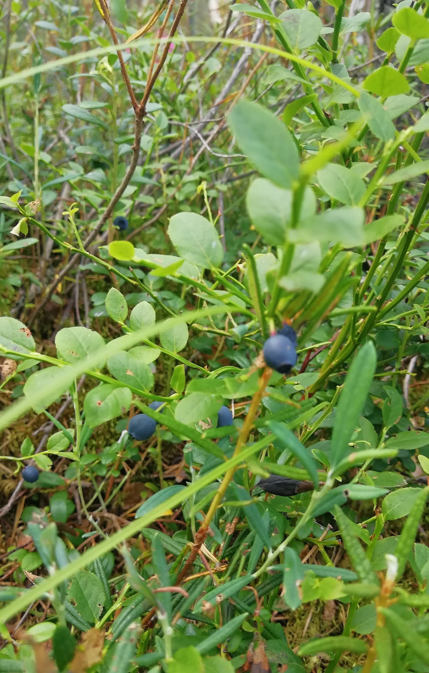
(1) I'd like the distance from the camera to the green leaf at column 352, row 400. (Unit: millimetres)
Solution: 117 millimetres
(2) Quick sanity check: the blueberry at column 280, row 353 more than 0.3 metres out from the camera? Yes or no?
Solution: no
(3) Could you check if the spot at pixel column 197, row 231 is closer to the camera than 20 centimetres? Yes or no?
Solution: yes
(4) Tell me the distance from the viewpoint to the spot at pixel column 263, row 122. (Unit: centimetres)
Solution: 9.0 centimetres
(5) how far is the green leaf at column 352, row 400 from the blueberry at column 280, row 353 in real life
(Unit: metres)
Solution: 0.026 metres
